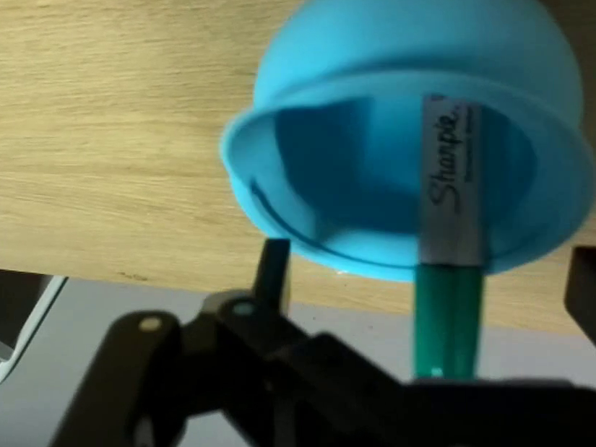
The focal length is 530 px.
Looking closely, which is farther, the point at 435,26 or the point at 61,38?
the point at 61,38

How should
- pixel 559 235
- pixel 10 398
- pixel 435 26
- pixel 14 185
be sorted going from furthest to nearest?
pixel 10 398
pixel 14 185
pixel 559 235
pixel 435 26

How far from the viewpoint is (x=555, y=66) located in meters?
0.128

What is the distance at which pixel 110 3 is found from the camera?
0.712 feet

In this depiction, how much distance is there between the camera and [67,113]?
0.935 ft

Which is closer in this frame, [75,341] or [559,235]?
[559,235]

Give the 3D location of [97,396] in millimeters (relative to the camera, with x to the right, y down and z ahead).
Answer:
(-33, 29, 91)

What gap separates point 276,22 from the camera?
8.01 inches

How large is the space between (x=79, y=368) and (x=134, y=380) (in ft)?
2.890

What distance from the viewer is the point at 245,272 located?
1.259 feet

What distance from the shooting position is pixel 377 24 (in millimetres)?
124

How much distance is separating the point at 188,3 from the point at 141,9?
2.2cm

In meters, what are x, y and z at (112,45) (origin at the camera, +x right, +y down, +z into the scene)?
(-0.082, -0.079, 0.236)

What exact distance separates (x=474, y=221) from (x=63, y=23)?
0.191m

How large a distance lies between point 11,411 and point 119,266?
1.953ft

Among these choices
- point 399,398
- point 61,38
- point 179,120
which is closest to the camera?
point 399,398

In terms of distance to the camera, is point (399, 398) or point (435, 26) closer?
point (399, 398)

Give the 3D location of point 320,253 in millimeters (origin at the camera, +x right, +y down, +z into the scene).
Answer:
(8, 10, 179)

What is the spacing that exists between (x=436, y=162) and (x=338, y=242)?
1.67 inches

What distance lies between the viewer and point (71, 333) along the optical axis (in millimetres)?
936

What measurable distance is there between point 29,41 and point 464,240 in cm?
21.4

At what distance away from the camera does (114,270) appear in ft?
1.452

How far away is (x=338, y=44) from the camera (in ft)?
0.413
